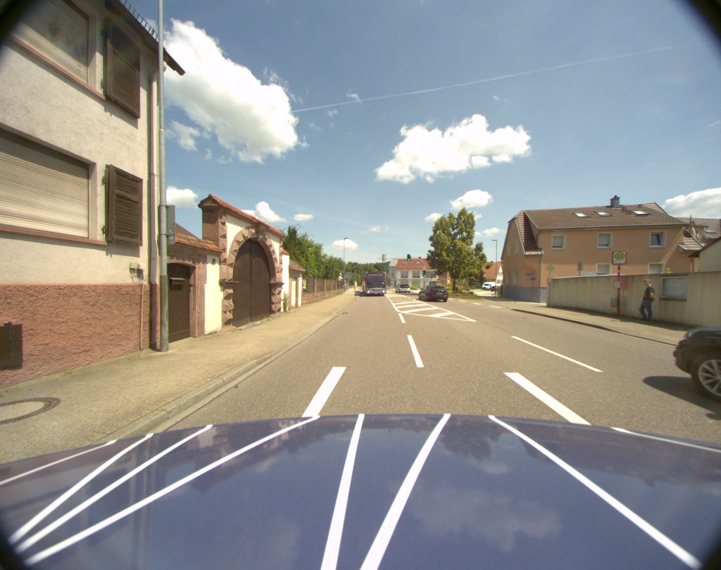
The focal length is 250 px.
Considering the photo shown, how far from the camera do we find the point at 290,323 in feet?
35.8

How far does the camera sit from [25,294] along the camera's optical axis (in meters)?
3.65

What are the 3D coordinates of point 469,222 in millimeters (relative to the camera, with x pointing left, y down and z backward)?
(-13320, -8004, -31210)

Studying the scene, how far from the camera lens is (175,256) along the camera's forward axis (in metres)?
6.26

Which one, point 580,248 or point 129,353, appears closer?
point 129,353

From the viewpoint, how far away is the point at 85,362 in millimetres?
4344

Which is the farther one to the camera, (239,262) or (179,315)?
(239,262)

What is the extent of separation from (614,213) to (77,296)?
36.5m

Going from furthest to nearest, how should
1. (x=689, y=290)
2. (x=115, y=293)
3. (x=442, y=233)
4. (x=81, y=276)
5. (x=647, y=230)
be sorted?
(x=442, y=233), (x=647, y=230), (x=689, y=290), (x=115, y=293), (x=81, y=276)

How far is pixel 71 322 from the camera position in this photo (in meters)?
4.13

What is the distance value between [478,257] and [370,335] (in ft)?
85.5

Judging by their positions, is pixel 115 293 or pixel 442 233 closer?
pixel 115 293

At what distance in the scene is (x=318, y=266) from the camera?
862 inches

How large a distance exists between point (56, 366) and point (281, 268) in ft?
30.1

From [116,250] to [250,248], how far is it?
5.83 meters

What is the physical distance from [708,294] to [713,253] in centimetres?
1292

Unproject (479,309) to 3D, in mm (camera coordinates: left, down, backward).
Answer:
(-7612, 1391, -16389)

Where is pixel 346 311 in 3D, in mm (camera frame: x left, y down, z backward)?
(906, 1437, -15184)

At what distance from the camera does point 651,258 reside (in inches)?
870

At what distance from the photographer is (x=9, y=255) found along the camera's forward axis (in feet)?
11.4

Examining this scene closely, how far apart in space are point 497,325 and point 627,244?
22.5m

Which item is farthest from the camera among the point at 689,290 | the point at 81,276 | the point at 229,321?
the point at 689,290

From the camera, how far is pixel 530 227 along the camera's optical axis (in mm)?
26113
